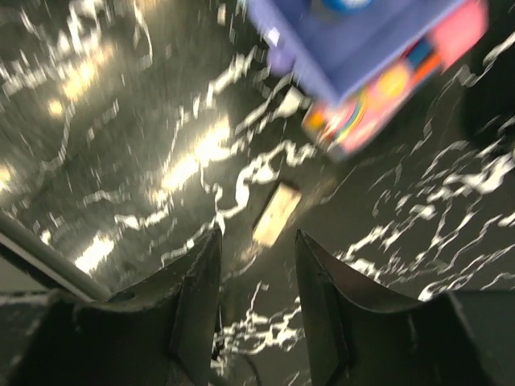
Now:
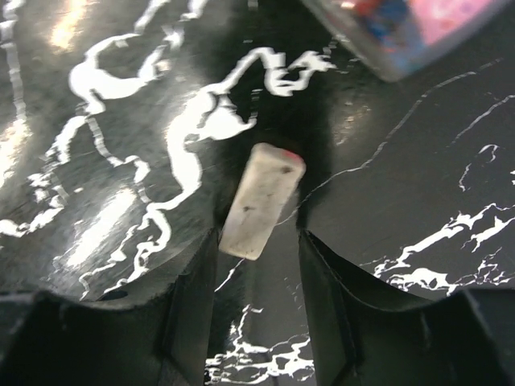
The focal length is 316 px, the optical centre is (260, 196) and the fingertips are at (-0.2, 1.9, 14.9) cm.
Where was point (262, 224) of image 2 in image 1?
[277, 225]
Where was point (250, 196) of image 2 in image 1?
[274, 210]
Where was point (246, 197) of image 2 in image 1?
[272, 210]
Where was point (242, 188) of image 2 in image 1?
[270, 205]
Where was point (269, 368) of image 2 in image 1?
[266, 338]
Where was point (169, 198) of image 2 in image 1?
[229, 208]
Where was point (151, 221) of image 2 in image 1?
[217, 223]
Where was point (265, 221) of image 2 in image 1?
[279, 224]
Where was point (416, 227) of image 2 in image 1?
[354, 234]
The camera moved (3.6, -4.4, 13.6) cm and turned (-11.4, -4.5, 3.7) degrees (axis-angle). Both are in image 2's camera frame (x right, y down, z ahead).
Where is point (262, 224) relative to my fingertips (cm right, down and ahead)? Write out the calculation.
In image 1: (277, 225)
Lens distortion: small
Without the rotation = (277, 225) rotated by (11.4, 4.5, -3.7) degrees = (302, 160)
Disparity in y = 160 - 224 = -64 px
Pixels from centre = 160 - 196 = -36 px
Depth = (focal length * move down - pixels from centre * move ahead) / disparity = (316 * (-4.4) - (-36) * 13.6) / (-64) = (-1390.4 - (-489.6)) / (-64) = -900.8 / (-64) = 14.1 cm
Right of the camera = (x - centre x) * depth / focal length = (262 - 260) * 14.1 / 316 = 0.1 cm
Down from the camera = (y - centre y) * depth / focal length = (224 - 196) * 14.1 / 316 = 1.2 cm
From the fingertips = (right, down, depth) - fingertips = (0.1, 1.2, 14.1) - (-0.2, 1.9, 14.9) = (0.3, -0.7, -0.8) cm
Between the fingers? maybe
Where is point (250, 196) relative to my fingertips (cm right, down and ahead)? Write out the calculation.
In image 1: (274, 210)
Lens distortion: small
Without the rotation = (274, 210) rotated by (11.4, 4.5, -3.7) degrees = (298, 145)
Disparity in y = 145 - 196 = -51 px
Pixels from centre = 145 - 196 = -51 px
Depth = (focal length * move down - pixels from centre * move ahead) / disparity = (316 * (-4.4) - (-51) * 13.6) / (-51) = (-1390.4 - (-693.6)) / (-51) = -696.8 / (-51) = 13.7 cm
Right of the camera = (x - centre x) * depth / focal length = (250 - 260) * 13.7 / 316 = -0.4 cm
Down from the camera = (y - centre y) * depth / focal length = (196 - 196) * 13.7 / 316 = 0.0 cm
From the fingertips = (right, down, depth) - fingertips = (-0.4, 0.0, 13.7) - (-0.2, 1.9, 14.9) = (-0.2, -1.9, -1.2) cm
Between the fingers? no
